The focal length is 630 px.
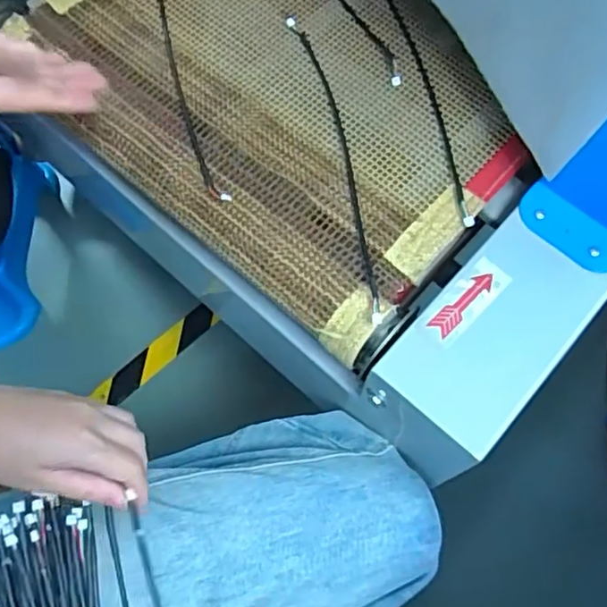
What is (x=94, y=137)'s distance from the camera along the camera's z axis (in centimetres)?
48.4

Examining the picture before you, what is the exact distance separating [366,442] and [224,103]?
285 mm

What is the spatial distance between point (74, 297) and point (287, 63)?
2.294 ft

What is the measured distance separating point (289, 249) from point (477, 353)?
144 mm

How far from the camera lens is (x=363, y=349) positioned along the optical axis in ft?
1.42

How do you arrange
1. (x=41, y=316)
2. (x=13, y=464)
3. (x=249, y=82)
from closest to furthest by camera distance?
(x=13, y=464) < (x=249, y=82) < (x=41, y=316)

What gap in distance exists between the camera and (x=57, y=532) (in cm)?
40.1

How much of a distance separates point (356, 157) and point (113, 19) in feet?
0.78

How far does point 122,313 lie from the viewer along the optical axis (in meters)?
1.05

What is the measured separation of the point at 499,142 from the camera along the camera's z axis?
486 millimetres

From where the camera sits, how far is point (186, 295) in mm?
1044

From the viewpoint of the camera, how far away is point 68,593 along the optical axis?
0.39 metres

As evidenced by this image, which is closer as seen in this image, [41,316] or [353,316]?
[353,316]

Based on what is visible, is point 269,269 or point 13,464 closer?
point 13,464

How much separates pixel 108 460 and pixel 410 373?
7.47 inches

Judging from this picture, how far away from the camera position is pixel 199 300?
41.01 inches

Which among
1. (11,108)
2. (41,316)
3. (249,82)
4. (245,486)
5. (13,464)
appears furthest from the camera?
(41,316)

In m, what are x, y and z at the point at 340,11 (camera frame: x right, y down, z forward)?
(0.031, -0.248, 0.530)

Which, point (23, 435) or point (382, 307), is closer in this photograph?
point (23, 435)

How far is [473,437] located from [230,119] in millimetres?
289

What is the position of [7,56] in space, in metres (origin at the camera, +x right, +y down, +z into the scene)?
(-0.178, -0.148, 0.374)

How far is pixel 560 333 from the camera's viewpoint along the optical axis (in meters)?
0.42

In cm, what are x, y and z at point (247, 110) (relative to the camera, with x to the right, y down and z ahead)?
(-4.3, -14.9, 48.3)
